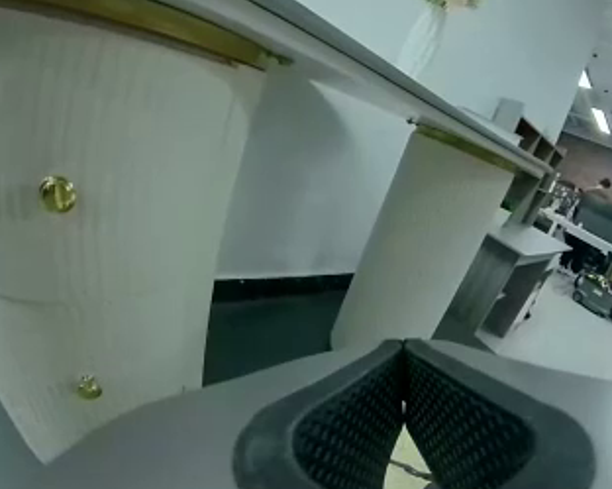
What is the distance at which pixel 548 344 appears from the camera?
179.1 cm

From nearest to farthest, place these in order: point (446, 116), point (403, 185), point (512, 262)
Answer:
1. point (446, 116)
2. point (403, 185)
3. point (512, 262)

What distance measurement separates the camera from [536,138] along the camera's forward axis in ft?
3.69

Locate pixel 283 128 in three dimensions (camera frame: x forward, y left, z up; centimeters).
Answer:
(78.2, 7.1, 30.8)

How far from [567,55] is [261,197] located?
75.01 inches

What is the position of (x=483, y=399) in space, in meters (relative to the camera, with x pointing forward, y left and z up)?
(0.060, -0.040, -0.039)

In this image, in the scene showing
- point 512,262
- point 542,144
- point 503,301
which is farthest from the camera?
point 503,301

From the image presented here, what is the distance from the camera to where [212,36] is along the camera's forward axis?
0.21 m

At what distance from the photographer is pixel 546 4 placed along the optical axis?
812 millimetres

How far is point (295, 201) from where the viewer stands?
928mm

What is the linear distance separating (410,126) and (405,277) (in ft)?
1.89

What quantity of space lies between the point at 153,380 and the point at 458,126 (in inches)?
21.25

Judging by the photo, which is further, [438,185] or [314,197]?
[314,197]

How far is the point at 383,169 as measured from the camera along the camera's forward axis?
99.8 centimetres

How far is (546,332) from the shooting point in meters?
1.93

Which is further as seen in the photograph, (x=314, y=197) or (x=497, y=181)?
(x=314, y=197)

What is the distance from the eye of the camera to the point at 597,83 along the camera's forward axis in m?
2.45

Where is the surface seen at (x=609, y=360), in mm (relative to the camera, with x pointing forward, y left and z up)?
(1693, -2540, -1186)

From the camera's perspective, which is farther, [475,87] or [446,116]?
[475,87]

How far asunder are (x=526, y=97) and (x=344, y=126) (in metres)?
1.11

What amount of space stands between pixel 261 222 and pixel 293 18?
0.77m

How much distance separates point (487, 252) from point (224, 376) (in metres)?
1.12

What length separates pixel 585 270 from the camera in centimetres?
276.2
